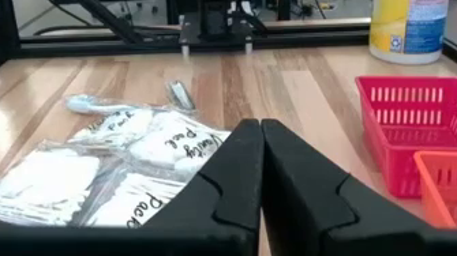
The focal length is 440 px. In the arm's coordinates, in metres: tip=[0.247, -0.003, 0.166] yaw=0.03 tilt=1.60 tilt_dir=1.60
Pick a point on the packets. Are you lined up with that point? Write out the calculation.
Packets: at (123, 154)
Spot straight below the gripper: below the image
Offset right in the image: about -0.100 m
Offset up in the image: about 0.245 m
Image right, in the arm's axes = (cos(yaw), sin(yaw)) = (cos(0.03), sin(0.03)) = (1.000, 0.030)
Image up, in the arm's axes = (-sin(yaw), cos(yaw)) = (-0.030, 1.000)
Move = offset right * image right + offset up * image up = -0.100 * (1.000, 0.030) + 0.245 * (-0.030, 1.000) = (-0.107, 0.242) m
New position = tip + move = (0.247, -0.003) + (-0.107, 0.242) = (0.140, 0.239) m
Length of the move = sqrt((-0.107)^2 + 0.242^2) = 0.265 m
Lined up (within 0.02 m)? 0.265 >= 0.02, so no
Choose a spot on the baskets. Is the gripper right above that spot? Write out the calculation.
Baskets: at (437, 121)
Spot straight below the gripper: below the image
Offset right in the image: about 0.220 m
Offset up in the image: about 0.335 m
Image right, in the arm's axes = (cos(yaw), sin(yaw)) = (cos(0.03), sin(0.03)) = (1.000, 0.030)
Image up, in the arm's axes = (-sin(yaw), cos(yaw)) = (-0.030, 1.000)
Move = offset right * image right + offset up * image up = 0.220 * (1.000, 0.030) + 0.335 * (-0.030, 1.000) = (0.210, 0.342) m
New position = tip + move = (0.247, -0.003) + (0.210, 0.342) = (0.457, 0.339) m
Length of the move = sqrt(0.210^2 + 0.342^2) = 0.401 m
Lined up (within 0.02 m)? 0.401 >= 0.02, so no
